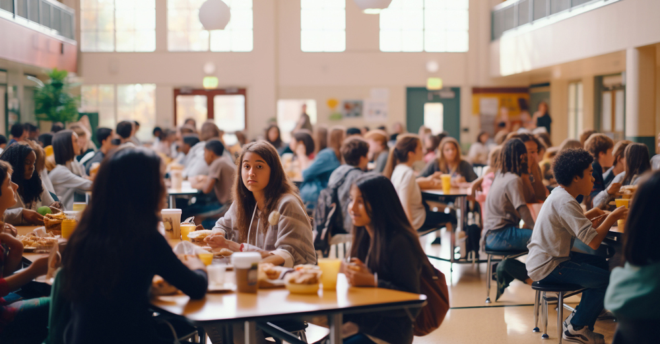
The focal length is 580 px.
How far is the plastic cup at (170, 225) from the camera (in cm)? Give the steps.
Edge pixels: (171, 208), (171, 239)
Real size: about 17.1 cm
Apparent size = 239 - 208 = 31 px
Depth = focal length * real size / apparent size = 580 * 17.1 / 31 = 319.9 cm
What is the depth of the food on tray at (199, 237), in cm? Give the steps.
Edge pixels: (187, 236), (212, 232)
Real size: about 13.1 cm
Apparent size = sqrt((212 - 187)^2 + (236 - 232)^2) = 25 px
Depth = focal length * real size / apparent size = 580 * 13.1 / 25 = 303.9 cm
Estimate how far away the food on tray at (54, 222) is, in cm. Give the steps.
Edge pixels: (59, 212), (59, 235)
Real size: about 13.4 cm
Apparent size = 235 - 212 = 23 px
Depth = focal length * real size / apparent size = 580 * 13.4 / 23 = 337.9 cm
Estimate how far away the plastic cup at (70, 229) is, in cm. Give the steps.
Edge pixels: (68, 218), (68, 239)
Real size: about 11.2 cm
Apparent size = 239 - 218 = 21 px
Depth = focal length * real size / apparent size = 580 * 11.2 / 21 = 309.3 cm
